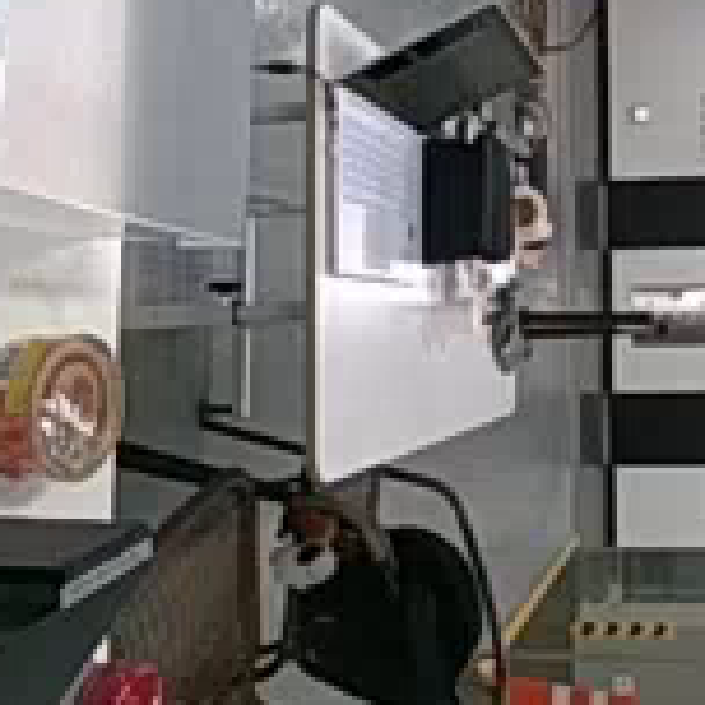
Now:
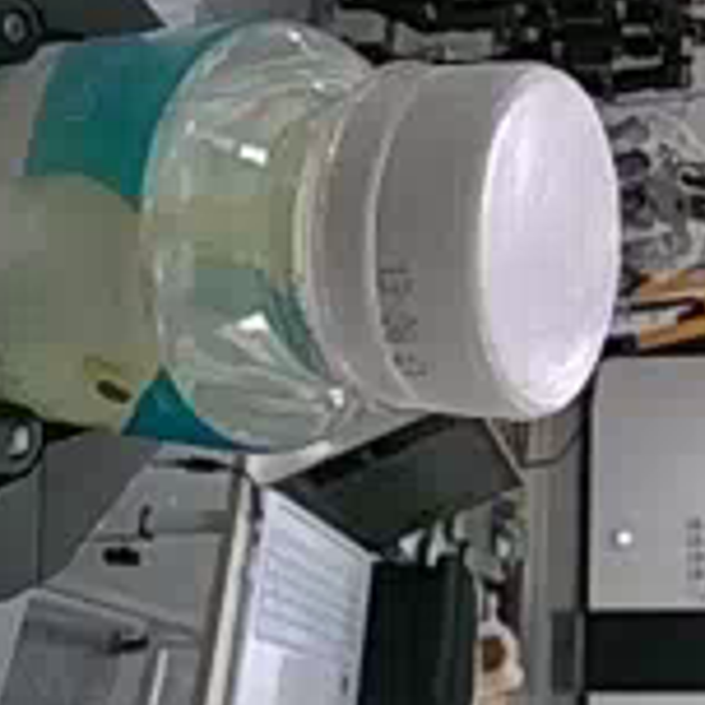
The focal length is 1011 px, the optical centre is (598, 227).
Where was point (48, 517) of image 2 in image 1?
moved
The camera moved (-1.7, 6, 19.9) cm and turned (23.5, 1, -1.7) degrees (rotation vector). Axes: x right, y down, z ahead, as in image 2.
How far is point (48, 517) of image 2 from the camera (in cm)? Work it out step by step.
Match in image 1: it moved, so can't triangulate
Depth by eye: about 14.1 cm
